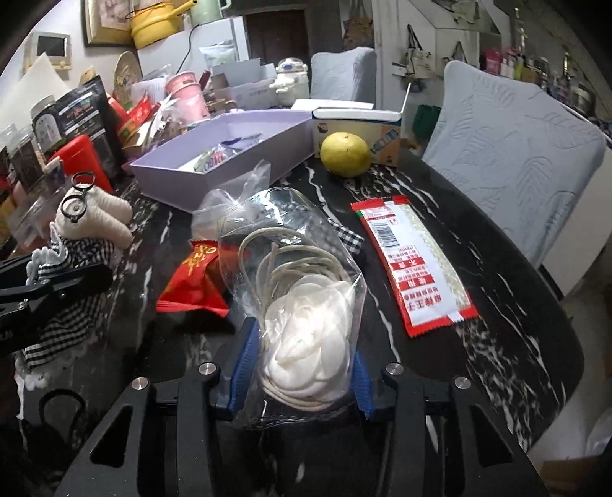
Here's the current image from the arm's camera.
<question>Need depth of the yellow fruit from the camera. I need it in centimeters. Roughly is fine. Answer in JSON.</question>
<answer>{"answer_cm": 23}</answer>
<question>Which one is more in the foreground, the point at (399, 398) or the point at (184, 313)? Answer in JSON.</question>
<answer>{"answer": "point at (399, 398)"}</answer>
